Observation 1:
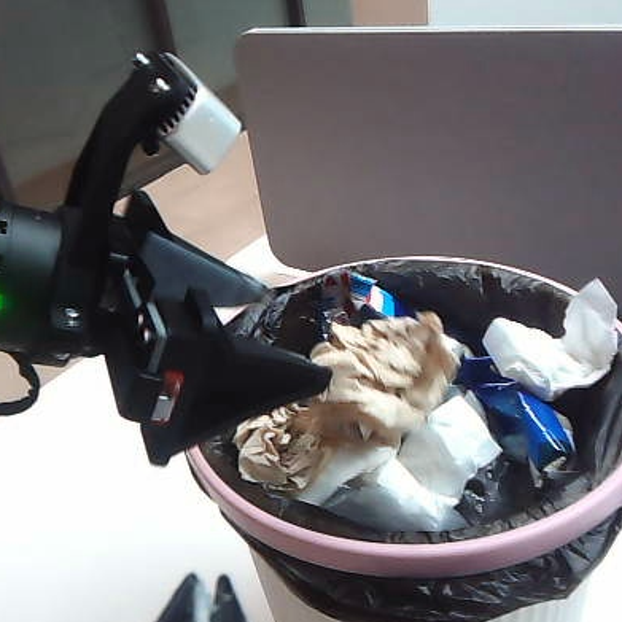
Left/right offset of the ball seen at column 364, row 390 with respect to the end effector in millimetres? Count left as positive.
-49
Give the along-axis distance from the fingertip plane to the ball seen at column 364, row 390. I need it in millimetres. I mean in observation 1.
205
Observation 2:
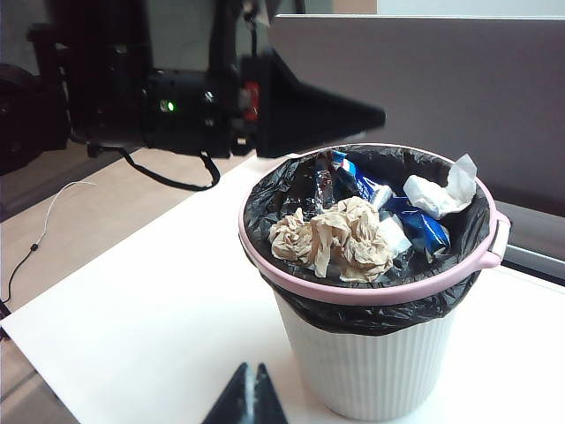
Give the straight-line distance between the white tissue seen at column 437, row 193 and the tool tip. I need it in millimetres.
345
